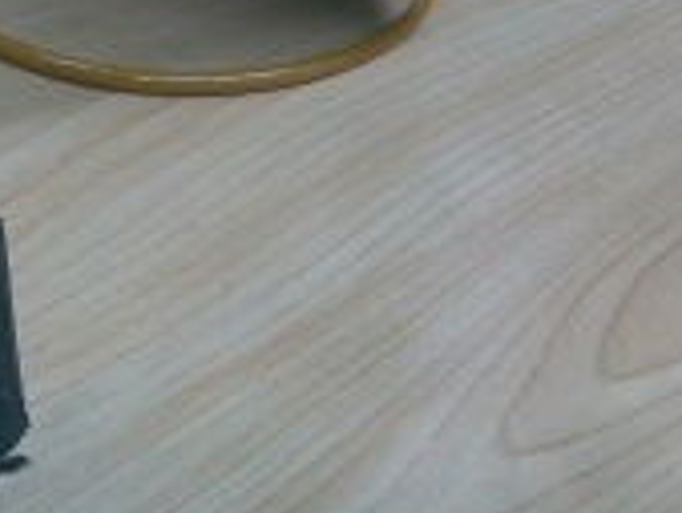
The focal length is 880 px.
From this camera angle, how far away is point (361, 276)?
0.599 feet

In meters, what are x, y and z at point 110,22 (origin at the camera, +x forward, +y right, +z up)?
(0.241, -0.064, 0.065)

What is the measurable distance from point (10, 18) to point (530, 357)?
16.6 centimetres

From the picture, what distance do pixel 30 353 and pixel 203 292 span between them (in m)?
0.035

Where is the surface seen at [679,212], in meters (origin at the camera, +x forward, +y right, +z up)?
(0.209, 0.080, 0.011)

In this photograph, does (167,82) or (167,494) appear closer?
(167,494)

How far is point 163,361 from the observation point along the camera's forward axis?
162 millimetres

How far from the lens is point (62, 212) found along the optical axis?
0.187 metres

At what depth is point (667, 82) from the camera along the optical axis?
249 mm

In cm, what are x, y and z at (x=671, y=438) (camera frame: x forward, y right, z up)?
(16.2, 6.1, -3.3)

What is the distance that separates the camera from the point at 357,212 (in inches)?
7.74

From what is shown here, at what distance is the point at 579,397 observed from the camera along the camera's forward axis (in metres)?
0.167

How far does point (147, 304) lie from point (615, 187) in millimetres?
115

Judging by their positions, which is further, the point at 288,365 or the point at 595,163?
the point at 595,163

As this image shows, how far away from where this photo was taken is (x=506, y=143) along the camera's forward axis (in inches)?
8.68

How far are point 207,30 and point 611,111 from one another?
0.370ft

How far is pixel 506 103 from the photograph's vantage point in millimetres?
234

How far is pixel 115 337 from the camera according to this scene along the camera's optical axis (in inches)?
6.48

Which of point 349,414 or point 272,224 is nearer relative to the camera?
point 349,414

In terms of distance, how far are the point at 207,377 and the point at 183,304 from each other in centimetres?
1.8

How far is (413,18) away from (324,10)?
2.6cm

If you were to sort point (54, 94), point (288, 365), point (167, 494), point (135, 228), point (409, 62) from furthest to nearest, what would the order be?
point (409, 62), point (54, 94), point (135, 228), point (288, 365), point (167, 494)

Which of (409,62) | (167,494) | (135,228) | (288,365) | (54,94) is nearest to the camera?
(167,494)
